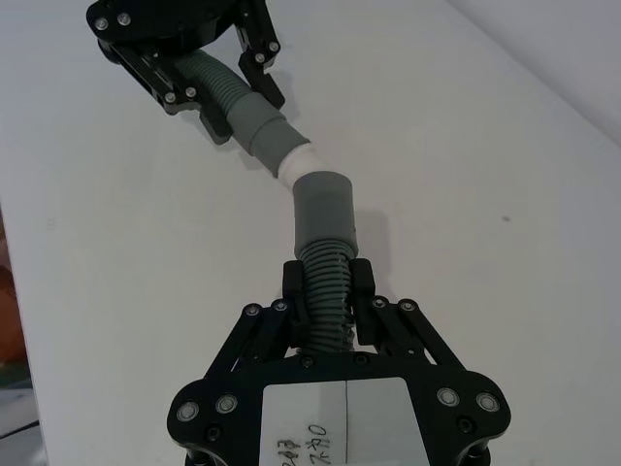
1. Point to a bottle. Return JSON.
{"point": null}
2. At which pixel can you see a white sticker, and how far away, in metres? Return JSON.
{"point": [344, 422], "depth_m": 0.103}
